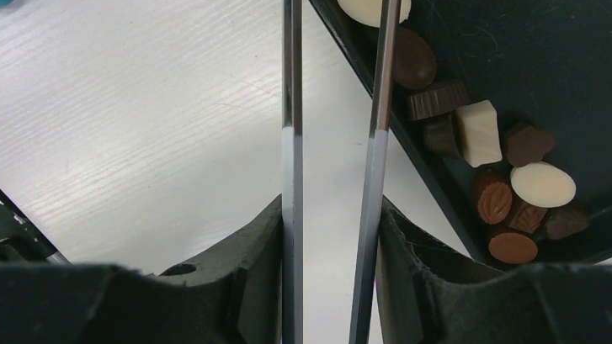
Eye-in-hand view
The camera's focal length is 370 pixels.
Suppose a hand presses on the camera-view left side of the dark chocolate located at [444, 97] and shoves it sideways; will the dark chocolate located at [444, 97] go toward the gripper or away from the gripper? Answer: away from the gripper
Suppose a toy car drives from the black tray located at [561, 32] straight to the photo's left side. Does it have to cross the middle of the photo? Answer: yes
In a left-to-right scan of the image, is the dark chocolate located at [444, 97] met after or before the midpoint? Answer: after
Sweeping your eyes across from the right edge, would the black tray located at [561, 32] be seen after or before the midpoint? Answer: before
